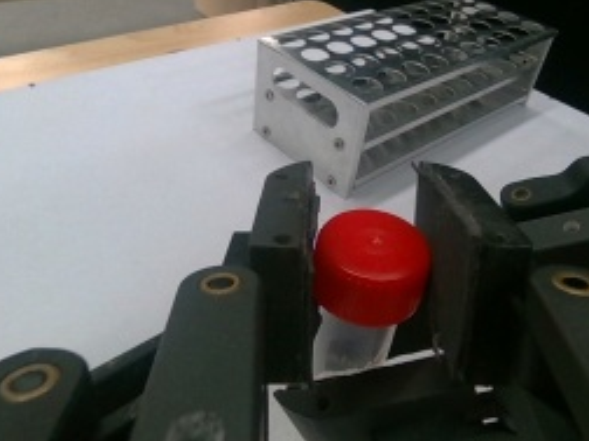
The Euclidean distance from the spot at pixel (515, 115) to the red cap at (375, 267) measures 410 millimetres.
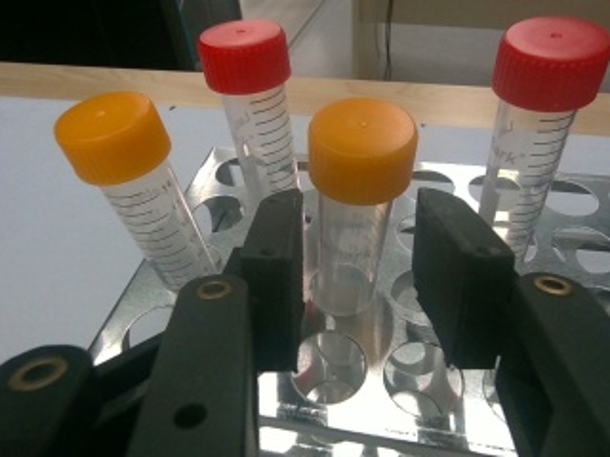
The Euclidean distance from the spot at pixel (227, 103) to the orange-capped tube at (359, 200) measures 48 millimetres.
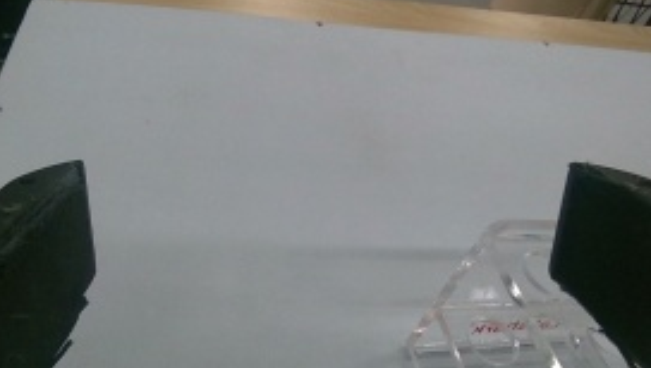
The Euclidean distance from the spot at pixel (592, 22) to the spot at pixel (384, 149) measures 403 millimetres.
